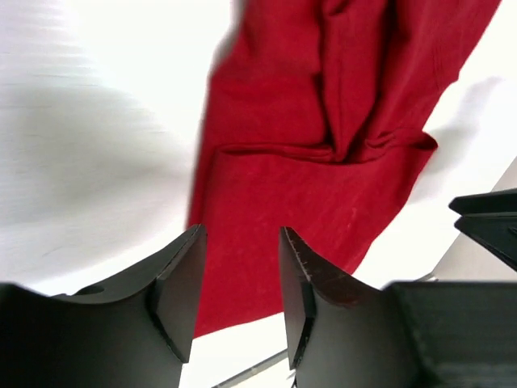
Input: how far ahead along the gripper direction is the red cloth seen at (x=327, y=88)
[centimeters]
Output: 10.7 centimeters.
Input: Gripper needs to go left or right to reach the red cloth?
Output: Right.
